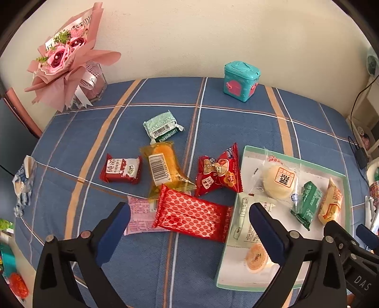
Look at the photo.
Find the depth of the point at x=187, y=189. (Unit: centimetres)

22.0

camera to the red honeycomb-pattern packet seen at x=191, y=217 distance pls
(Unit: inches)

7.5

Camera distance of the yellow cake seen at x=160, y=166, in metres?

0.210

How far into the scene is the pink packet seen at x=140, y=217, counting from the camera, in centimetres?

19.0

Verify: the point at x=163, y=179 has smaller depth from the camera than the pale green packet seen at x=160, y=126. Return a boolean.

true

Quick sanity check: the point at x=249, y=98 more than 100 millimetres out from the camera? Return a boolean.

true

